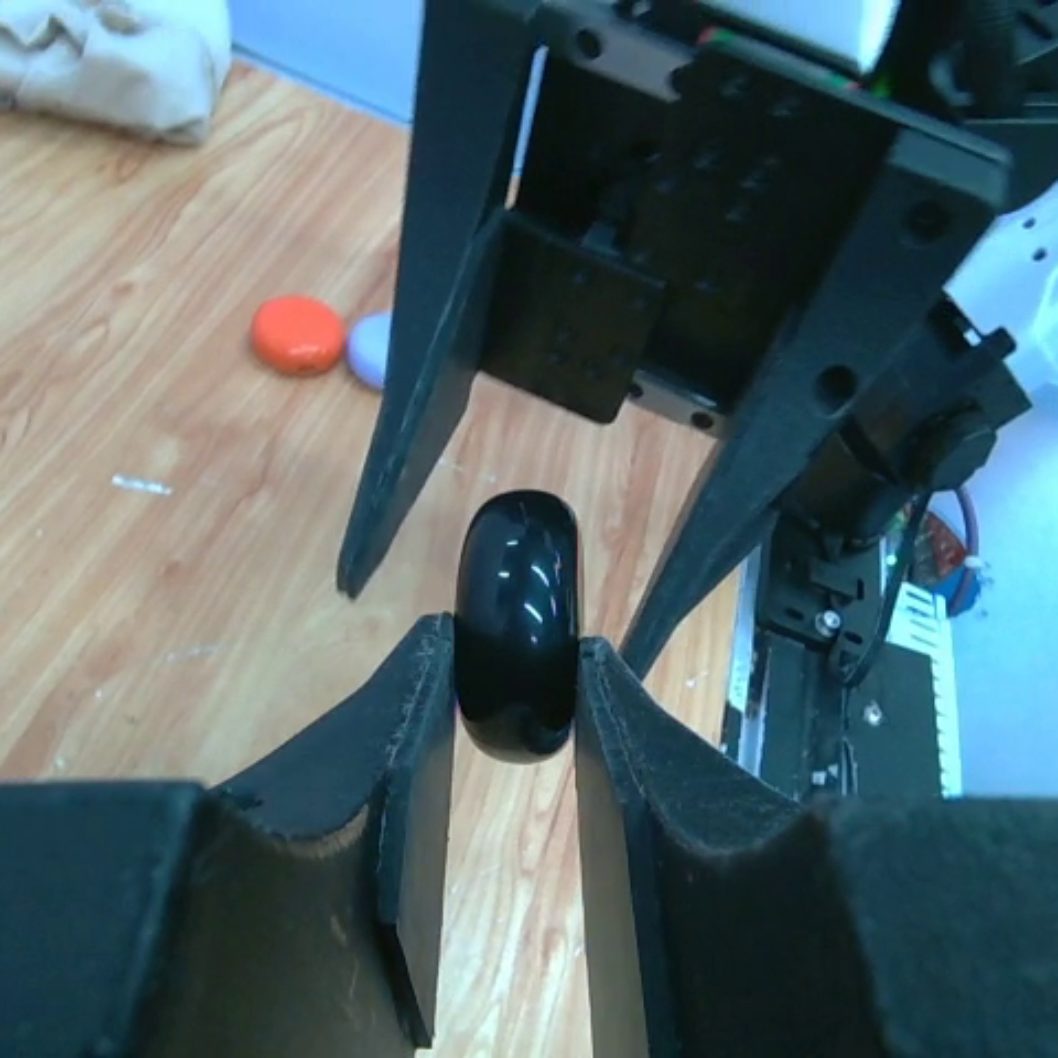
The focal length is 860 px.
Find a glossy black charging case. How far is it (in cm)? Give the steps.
Location: (521, 591)
Edge pixels: (517, 490), (517, 761)
Size in the image = 761 - 490 = 271 px
Real size ≈ 4.6 cm
Distance = focal length × real size / size in the image = 860 × 4.6 / 271 = 14.6 cm
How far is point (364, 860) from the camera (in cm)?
6.4
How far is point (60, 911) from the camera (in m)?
0.031
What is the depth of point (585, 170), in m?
0.184
